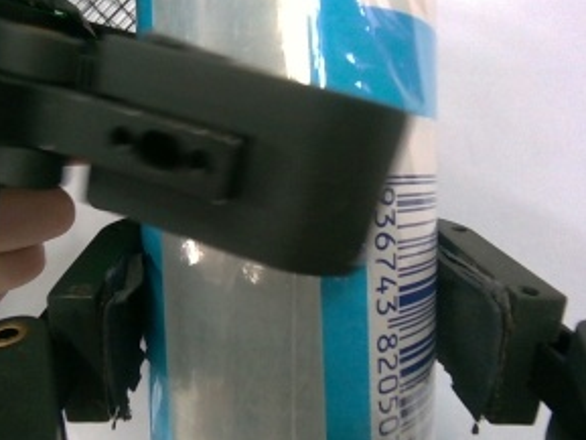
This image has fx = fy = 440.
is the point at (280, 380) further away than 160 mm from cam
No.
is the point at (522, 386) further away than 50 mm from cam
Yes.
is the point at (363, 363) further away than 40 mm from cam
Yes.
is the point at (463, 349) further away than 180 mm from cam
No.
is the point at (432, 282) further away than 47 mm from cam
Yes.
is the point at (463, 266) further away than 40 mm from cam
Yes.
